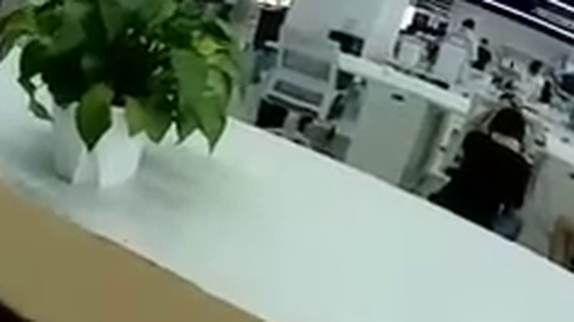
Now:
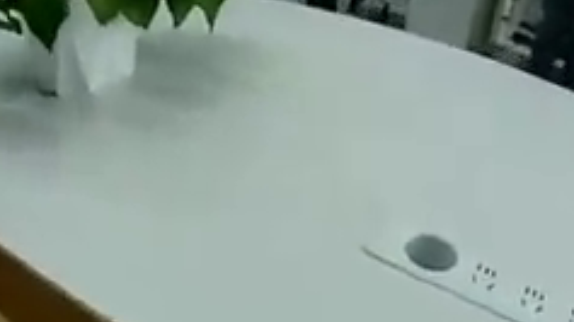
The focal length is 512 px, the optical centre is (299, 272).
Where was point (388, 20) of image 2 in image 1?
[334, 143]
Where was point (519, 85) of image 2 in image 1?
[443, 223]
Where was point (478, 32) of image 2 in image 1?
[414, 161]
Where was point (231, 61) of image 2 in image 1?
[213, 179]
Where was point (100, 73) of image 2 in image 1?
[111, 172]
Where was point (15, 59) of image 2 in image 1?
[36, 140]
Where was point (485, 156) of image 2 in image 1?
[408, 280]
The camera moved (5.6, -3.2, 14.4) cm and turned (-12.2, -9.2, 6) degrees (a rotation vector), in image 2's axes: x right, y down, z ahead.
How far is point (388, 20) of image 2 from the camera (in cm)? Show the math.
In image 1: (334, 143)
Lens distortion: too large to triangulate
Estimated depth ≈ 296.8 cm
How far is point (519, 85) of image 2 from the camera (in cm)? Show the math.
In image 1: (443, 223)
Lens distortion: too large to triangulate
Estimated depth ≈ 71.8 cm
